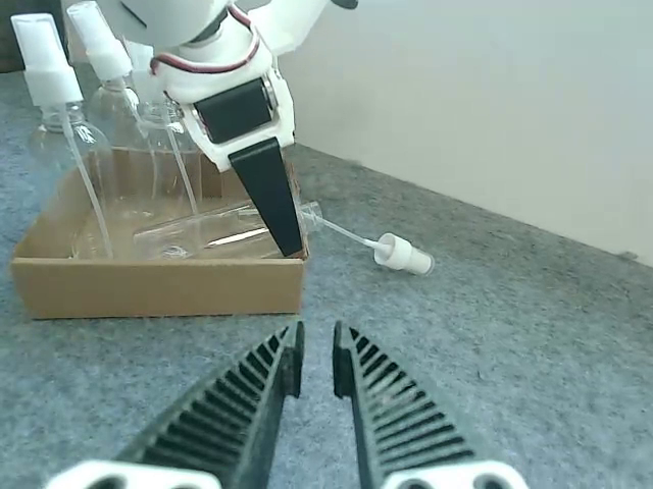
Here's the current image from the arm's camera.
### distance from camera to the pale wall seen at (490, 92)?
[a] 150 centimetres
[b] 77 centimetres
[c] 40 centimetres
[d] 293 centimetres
c

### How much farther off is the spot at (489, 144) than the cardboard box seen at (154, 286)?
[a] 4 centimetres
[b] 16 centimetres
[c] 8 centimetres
b

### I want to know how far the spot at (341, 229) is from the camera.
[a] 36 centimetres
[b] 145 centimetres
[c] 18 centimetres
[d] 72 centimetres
a

